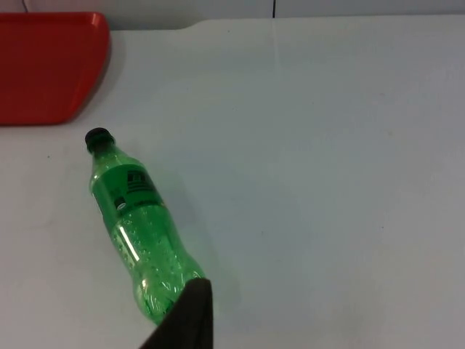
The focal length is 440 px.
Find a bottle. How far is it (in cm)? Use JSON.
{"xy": [139, 225], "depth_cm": 39.8}
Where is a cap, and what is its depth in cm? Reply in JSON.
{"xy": [97, 136], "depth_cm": 49.4}
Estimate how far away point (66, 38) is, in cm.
68.3
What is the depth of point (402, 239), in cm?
45.3
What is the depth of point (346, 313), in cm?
40.5
